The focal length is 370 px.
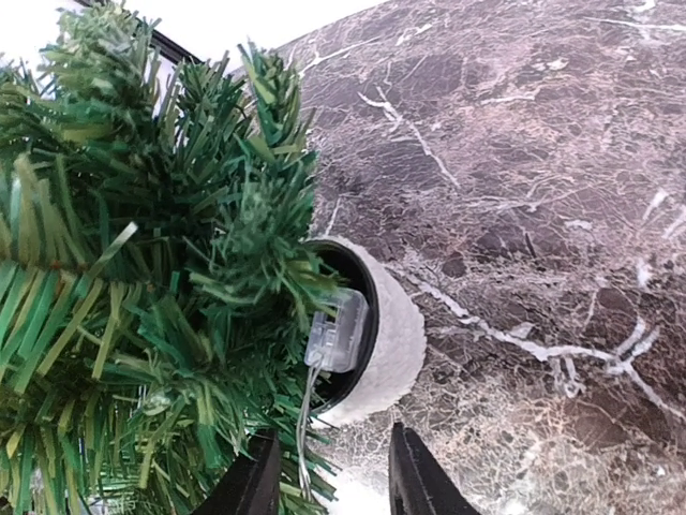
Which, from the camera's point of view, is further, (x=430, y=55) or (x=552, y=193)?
(x=430, y=55)

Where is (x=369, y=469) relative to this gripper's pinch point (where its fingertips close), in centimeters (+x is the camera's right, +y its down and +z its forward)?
(2.2, 8.0, 11.0)

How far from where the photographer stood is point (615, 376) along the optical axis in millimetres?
137

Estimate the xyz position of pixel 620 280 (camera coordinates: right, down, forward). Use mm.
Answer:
(149, 11, 150)

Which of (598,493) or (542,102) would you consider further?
(542,102)

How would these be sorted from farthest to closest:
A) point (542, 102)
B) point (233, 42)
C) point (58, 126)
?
1. point (233, 42)
2. point (542, 102)
3. point (58, 126)

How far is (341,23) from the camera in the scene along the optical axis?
431 mm

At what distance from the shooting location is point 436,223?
237 millimetres

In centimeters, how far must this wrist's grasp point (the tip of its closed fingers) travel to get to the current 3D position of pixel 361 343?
6.8

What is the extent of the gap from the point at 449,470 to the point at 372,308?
4.16 inches

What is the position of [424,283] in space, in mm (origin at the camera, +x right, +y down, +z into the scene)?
(58, 16, 228)

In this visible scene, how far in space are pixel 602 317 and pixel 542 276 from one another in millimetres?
42

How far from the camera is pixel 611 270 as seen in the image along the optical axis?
155mm

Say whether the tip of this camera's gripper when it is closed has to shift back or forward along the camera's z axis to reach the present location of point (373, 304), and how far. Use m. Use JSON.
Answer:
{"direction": "forward", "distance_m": 0.074}

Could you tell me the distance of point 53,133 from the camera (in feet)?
0.271

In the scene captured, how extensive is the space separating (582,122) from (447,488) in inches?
8.97

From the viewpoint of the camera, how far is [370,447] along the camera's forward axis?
8.24 inches

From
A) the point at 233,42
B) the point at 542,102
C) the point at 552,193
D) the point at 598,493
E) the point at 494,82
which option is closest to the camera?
the point at 598,493

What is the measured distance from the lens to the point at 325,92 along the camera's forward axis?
0.385 m

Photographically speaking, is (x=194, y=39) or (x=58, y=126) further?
(x=194, y=39)

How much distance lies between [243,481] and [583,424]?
163 millimetres

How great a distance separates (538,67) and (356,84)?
189mm

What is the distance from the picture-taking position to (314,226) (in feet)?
1.031

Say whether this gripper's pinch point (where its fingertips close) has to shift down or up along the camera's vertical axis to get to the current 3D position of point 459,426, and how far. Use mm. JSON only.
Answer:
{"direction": "down", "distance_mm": 41}

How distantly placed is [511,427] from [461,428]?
1.13 inches

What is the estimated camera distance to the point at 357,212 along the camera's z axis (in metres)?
0.288

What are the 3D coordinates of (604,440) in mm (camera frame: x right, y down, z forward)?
(131, 88, 129)
